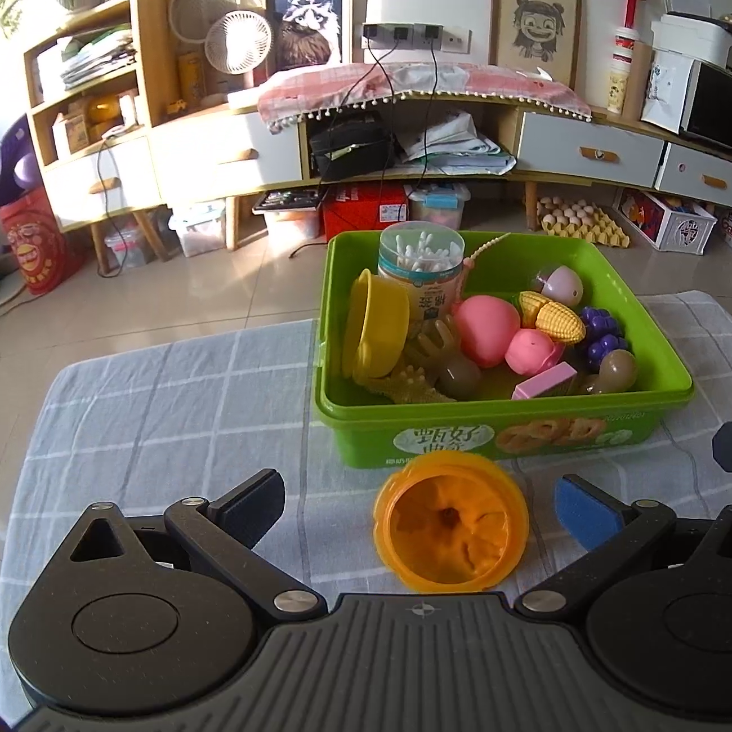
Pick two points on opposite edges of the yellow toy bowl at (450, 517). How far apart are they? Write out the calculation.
Actual span: about 8.3 cm
Opposite edges: (374, 524), (528, 519)
Apparent span = sqrt((528 - 374)^2 + (524 - 519)^2) = 154 px
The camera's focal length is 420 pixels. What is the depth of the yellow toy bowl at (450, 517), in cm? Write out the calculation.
Distance = focal length * actual span / apparent span = 420 * 8.3 / 154 = 22.6 cm
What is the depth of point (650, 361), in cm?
29.9
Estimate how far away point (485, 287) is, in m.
0.404
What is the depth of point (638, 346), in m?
0.315
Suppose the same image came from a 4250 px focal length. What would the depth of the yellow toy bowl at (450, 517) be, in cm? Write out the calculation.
Distance = focal length * actual span / apparent span = 4250 * 8.3 / 154 = 229.1 cm
